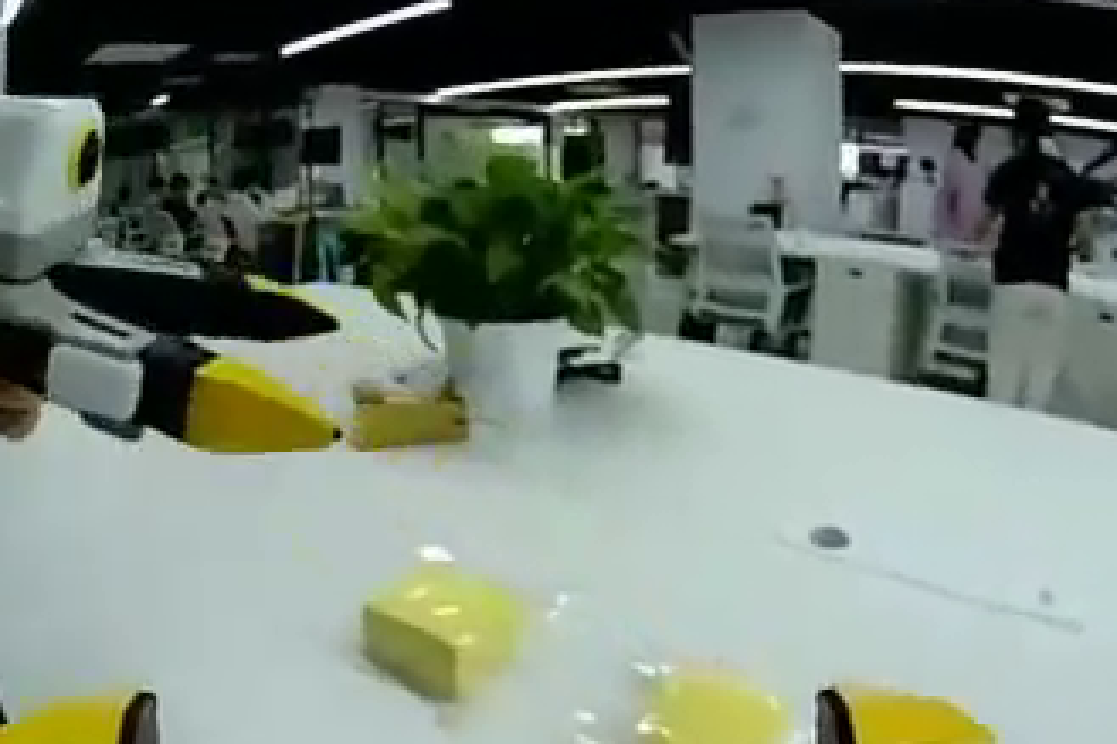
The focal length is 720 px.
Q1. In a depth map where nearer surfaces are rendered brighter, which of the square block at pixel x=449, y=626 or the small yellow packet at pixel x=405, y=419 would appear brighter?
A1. the square block

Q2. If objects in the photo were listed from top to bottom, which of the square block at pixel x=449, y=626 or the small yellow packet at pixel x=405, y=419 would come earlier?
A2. the small yellow packet

